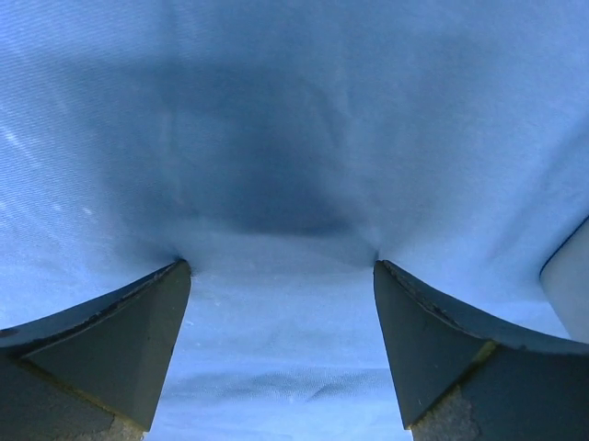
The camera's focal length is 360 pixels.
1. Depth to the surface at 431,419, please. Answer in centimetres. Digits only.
8.7
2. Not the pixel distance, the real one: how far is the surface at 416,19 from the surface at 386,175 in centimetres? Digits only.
4.6
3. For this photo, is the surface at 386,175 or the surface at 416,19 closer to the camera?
surface at 416,19
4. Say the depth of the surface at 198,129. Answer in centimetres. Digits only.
10.2
